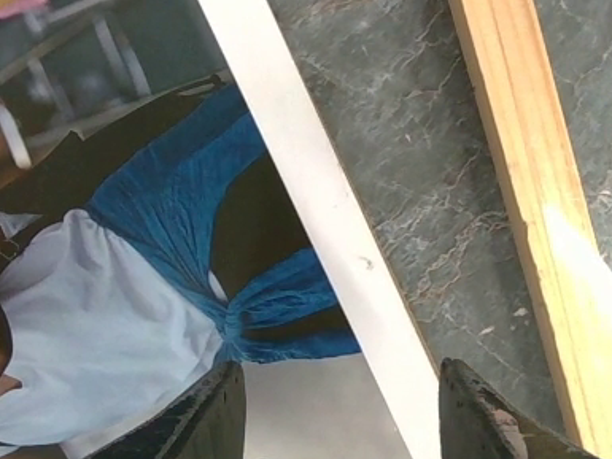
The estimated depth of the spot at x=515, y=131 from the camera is 0.168 m.
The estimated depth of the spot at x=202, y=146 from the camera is 0.191 m.
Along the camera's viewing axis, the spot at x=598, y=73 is 0.182 m out.
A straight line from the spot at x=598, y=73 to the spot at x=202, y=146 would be 0.108 m long.
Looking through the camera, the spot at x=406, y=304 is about 0.189 m away.
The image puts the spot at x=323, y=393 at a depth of 0.193 m.
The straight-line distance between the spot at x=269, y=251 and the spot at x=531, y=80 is 0.081 m.
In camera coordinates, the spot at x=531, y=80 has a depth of 0.165 m.
